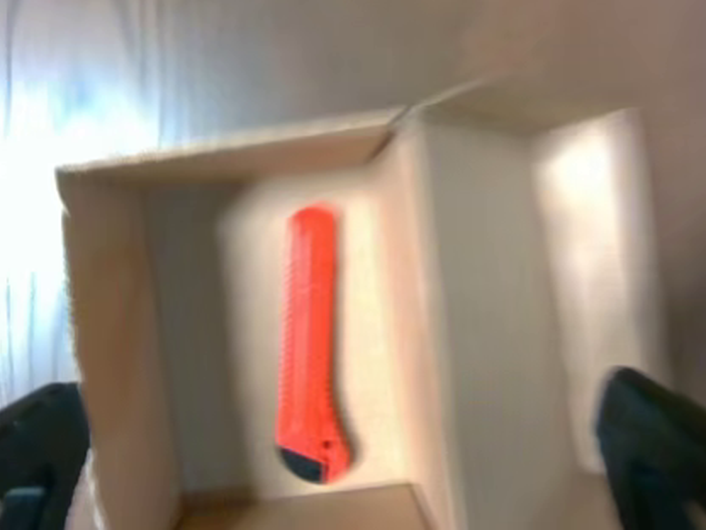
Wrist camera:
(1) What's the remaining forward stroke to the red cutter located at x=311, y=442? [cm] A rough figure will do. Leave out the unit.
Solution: 17
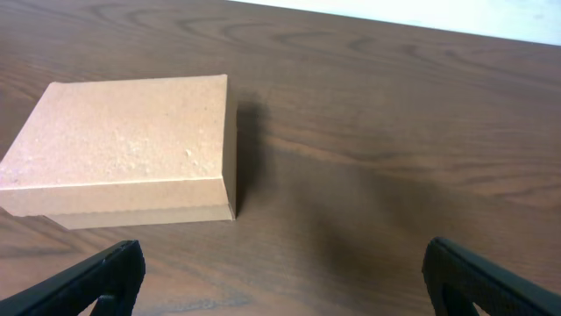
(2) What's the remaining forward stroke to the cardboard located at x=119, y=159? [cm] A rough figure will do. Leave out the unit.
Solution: 15
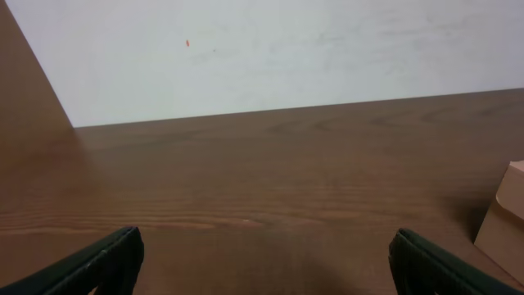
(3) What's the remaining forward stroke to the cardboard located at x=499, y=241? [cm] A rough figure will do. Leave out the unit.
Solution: 11
